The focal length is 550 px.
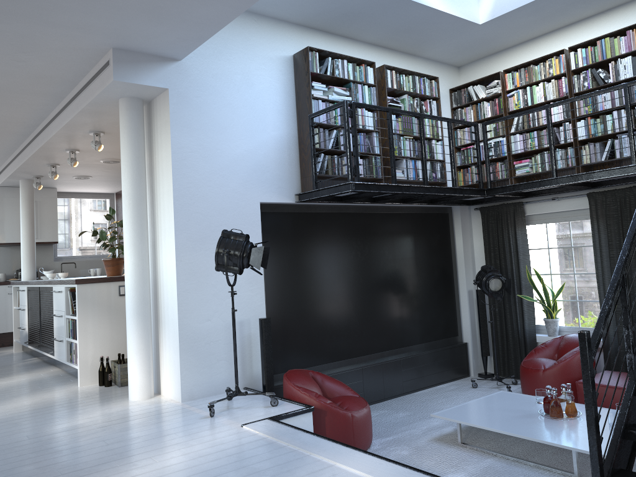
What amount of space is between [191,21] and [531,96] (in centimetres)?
453

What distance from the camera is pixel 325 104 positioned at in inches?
245

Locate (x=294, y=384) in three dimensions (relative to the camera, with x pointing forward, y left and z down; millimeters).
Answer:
(5081, 221, 1548)

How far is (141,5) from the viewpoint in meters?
4.30

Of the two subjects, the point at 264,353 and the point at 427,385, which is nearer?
the point at 264,353

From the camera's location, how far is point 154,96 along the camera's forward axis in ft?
18.3

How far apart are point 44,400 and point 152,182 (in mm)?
2450

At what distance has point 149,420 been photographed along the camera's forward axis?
4.60m

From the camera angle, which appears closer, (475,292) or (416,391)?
(416,391)

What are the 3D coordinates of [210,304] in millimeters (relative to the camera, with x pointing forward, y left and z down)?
(5413, 1054, 868)

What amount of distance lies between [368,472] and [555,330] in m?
4.76

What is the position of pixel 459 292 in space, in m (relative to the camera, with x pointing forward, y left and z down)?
(7.97, -2.05, 1.10)

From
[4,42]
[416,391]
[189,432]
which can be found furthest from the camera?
[416,391]

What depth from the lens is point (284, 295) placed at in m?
6.10

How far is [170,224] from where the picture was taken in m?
5.33

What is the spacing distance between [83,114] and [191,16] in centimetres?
224

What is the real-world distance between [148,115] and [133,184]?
2.62ft

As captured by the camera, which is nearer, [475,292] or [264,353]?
[264,353]

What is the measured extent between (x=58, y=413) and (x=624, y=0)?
7.40 m

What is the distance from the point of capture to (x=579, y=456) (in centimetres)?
462

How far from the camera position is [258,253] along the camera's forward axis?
4.77 metres

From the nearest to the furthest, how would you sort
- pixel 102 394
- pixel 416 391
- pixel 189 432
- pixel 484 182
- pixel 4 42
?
pixel 189 432
pixel 4 42
pixel 102 394
pixel 416 391
pixel 484 182

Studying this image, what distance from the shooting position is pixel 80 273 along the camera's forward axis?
11539 mm
